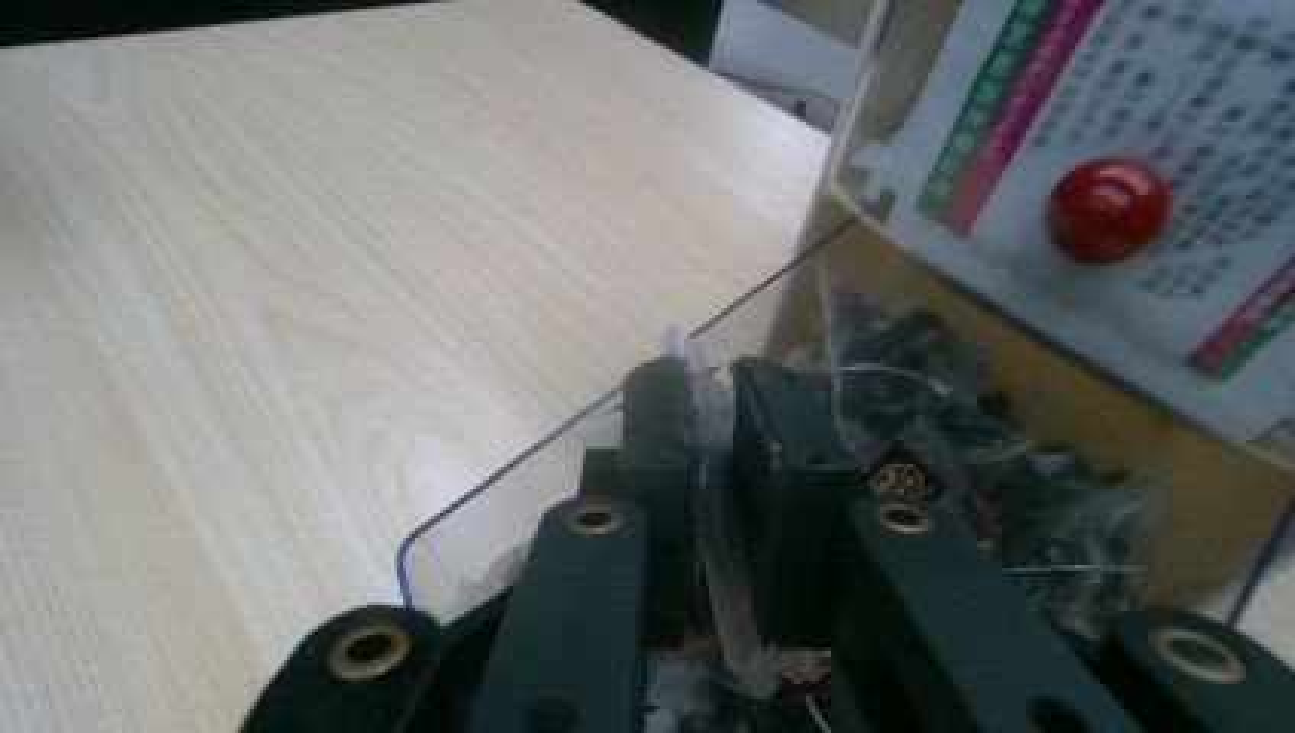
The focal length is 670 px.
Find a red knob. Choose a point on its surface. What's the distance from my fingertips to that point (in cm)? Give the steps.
Where the fingertips would meet: pixel (699, 405), depth ~ 11.2 cm
Red knob: pixel (1110, 206), depth ~ 10.4 cm
Forward = object depth - fingertip depth = 10.4 - 11.2 = -0.8 cm
Right of the fingertips ~ 6.4 cm
Down from the fingertips ~ -3.2 cm
Distance = sqrt(forward**2 + right**2 + down**2) = sqrt((-0.8)**2 + 6.4**2 + (-3.2)**2) = 7.2 cm
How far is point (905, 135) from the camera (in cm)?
14.0
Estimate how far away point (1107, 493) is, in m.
0.159
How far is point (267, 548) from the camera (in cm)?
19.0
